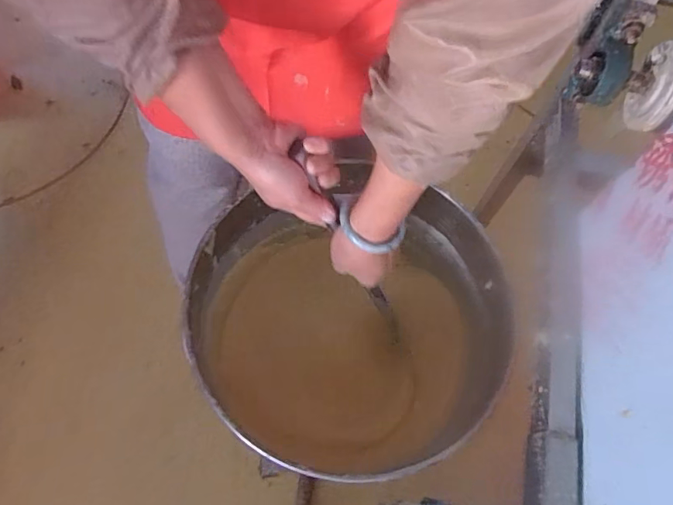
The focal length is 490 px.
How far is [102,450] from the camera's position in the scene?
0.940 m

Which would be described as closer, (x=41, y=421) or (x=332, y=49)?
(x=332, y=49)

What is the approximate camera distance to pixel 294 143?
44.6 centimetres

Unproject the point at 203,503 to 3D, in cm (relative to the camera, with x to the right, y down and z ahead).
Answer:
(-24.3, 45.9, 89.0)

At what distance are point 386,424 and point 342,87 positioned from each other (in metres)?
0.460

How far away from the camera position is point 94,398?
0.977m

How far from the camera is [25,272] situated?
1021mm

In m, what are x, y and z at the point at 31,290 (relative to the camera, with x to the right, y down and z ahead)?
(-0.632, 0.078, 1.011)

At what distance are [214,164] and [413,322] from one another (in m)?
0.360

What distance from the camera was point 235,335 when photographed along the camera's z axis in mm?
701

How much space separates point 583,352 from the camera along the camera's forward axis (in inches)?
17.49

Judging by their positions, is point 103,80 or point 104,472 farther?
point 103,80

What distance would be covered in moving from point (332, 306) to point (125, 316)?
0.537 metres

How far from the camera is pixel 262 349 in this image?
0.711 metres

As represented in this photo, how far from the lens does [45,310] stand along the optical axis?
100.5 cm

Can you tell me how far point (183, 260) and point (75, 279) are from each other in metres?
0.366

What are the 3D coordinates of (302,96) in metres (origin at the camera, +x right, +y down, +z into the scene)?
(-0.042, -0.190, 0.594)

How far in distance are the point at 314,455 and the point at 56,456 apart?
57.0 centimetres

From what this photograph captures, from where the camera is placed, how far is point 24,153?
1114mm

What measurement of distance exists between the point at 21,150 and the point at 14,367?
0.494 m

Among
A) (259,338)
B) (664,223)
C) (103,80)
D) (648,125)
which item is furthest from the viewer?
(103,80)

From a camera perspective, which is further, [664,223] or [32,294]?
[32,294]

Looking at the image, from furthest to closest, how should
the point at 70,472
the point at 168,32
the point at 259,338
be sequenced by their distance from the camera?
1. the point at 70,472
2. the point at 259,338
3. the point at 168,32
